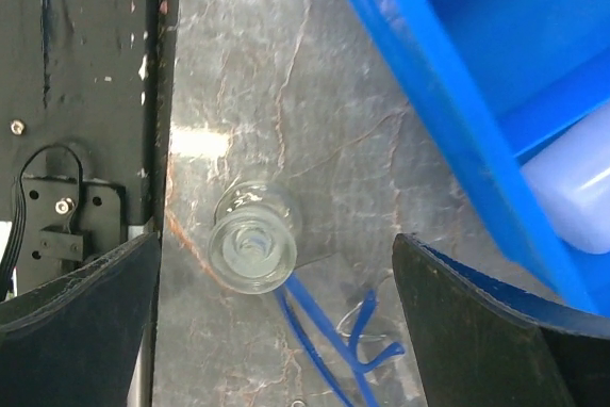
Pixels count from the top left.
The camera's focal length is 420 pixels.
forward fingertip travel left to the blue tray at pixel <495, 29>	14 centimeters
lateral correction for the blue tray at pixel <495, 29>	Right: 12 centimeters
